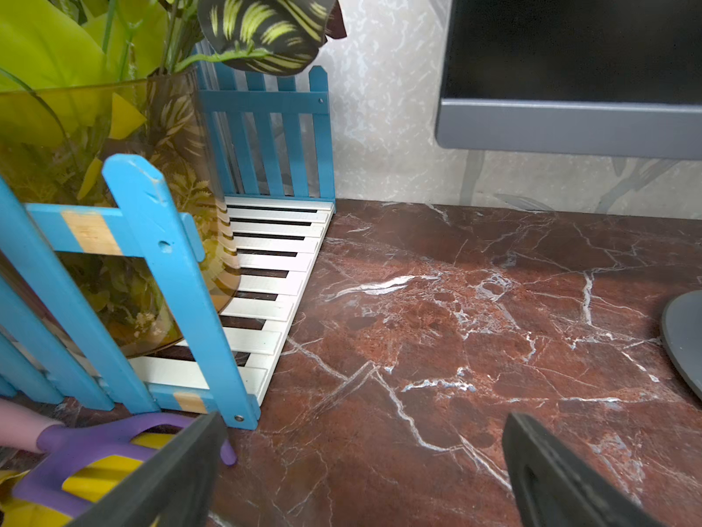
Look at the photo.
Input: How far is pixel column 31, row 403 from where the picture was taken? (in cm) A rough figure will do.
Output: Roughly 22 cm.
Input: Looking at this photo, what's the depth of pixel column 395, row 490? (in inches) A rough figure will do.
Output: Roughly 7 in.
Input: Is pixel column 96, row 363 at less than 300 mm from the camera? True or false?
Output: True.
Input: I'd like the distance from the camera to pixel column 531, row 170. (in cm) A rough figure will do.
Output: Roughly 42 cm.
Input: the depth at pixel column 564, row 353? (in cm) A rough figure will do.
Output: Roughly 24 cm.
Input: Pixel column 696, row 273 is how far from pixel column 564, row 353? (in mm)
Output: Roughly 221 mm.
